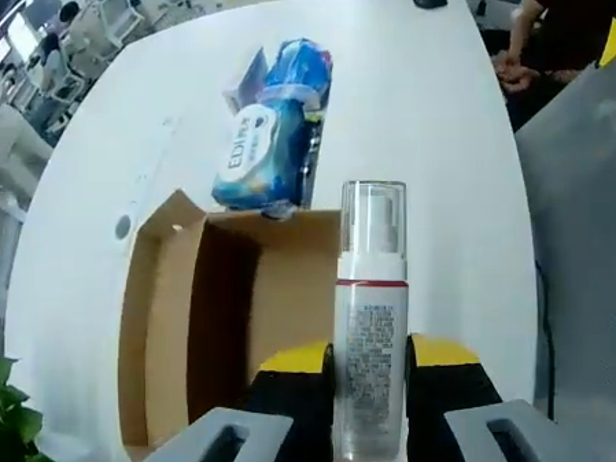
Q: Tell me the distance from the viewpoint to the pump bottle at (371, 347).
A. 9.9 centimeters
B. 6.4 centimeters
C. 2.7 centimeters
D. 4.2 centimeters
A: A
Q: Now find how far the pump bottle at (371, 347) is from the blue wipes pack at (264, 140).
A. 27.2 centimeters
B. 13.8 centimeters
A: A
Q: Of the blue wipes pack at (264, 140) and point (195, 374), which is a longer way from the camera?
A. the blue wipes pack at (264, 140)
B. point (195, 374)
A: A
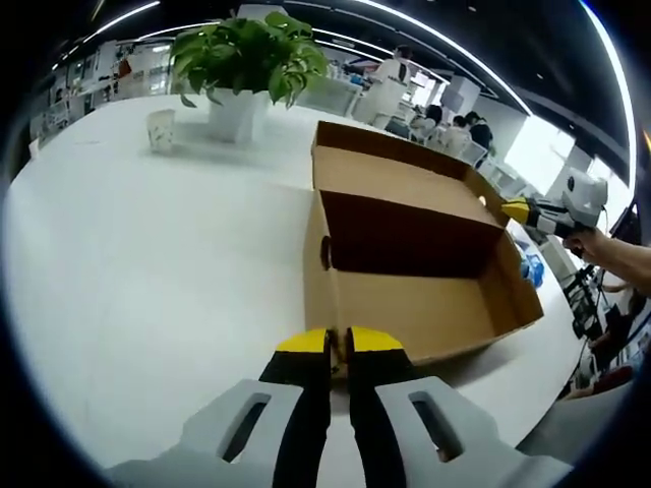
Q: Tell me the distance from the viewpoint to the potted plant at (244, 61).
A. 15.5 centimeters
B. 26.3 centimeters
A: B
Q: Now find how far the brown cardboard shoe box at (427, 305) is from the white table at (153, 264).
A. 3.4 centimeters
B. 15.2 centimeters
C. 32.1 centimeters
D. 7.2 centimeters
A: C
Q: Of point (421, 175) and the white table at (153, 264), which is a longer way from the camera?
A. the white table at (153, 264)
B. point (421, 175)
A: B
